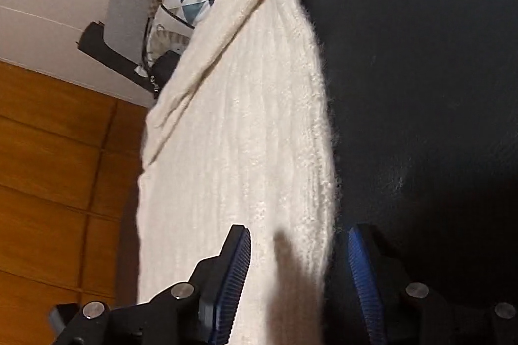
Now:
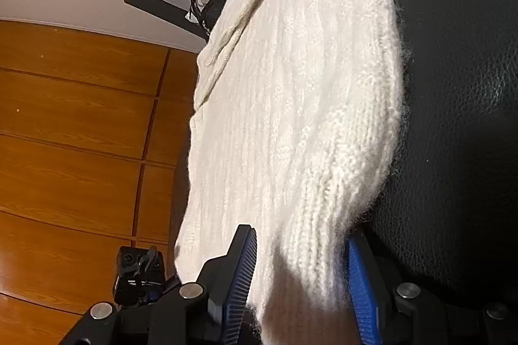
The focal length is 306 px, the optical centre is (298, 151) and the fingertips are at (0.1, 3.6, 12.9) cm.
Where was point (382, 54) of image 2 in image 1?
[314, 141]
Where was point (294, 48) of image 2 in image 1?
[239, 126]
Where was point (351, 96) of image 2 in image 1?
[292, 182]
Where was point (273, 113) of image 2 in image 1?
[221, 184]
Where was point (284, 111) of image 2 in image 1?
[231, 184]
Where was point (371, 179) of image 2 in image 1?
[319, 239]
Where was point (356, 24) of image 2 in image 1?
[293, 114]
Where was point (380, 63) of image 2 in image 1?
[312, 148]
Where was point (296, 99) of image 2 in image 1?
[241, 174]
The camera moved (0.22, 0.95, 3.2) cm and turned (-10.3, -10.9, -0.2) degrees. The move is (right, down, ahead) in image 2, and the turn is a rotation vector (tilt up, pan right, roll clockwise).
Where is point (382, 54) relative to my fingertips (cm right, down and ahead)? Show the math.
In image 1: (314, 141)
Lens distortion: too large to triangulate
Depth by eye ≈ 12.8 cm
Right of the camera ≈ 3.7 cm
Down from the camera ≈ -4.3 cm
Offset = (right, down, depth) - fingertips = (3.7, -4.3, 12.8) - (0.1, 3.6, 12.9) = (3.6, -7.9, -0.1) cm
Between the fingers? no
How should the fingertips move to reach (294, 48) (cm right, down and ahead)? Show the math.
In image 1: (239, 126)
Lens distortion: too large to triangulate
Depth by eye ≈ 21.3 cm
Right of the camera ≈ -0.3 cm
Down from the camera ≈ -7.5 cm
Offset = (right, down, depth) - fingertips = (-0.3, -7.5, 21.3) - (0.1, 3.6, 12.9) = (-0.4, -11.1, 8.4) cm
Between the fingers? no
